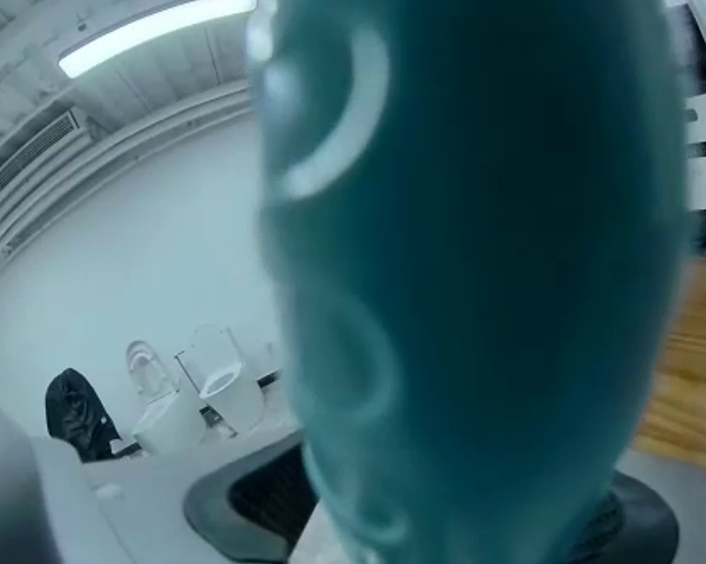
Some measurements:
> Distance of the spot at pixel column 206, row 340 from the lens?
I'd estimate 81.8 inches.
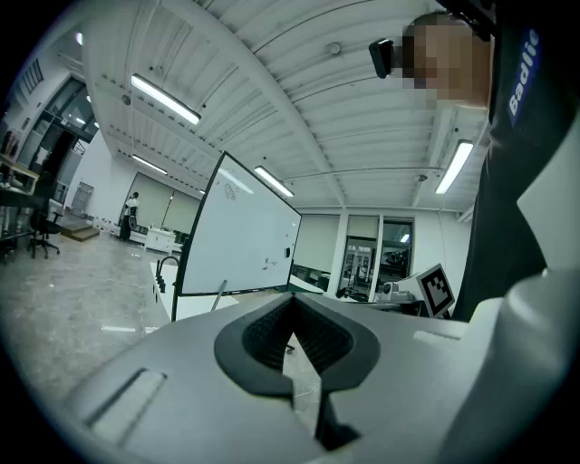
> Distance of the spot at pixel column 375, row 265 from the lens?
I'd estimate 113.8 inches.
